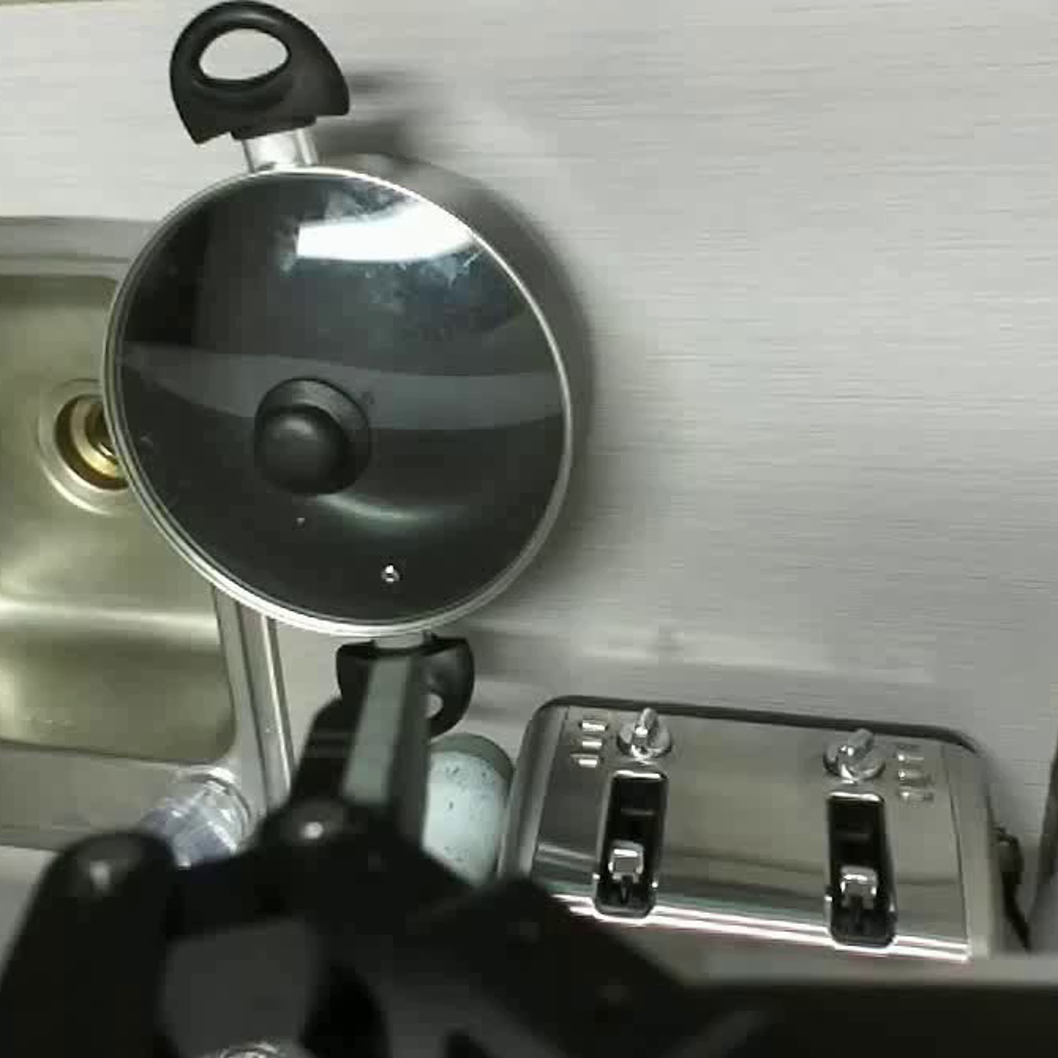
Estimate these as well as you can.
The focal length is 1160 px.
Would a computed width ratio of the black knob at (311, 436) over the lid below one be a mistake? no
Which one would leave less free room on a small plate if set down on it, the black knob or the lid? the lid
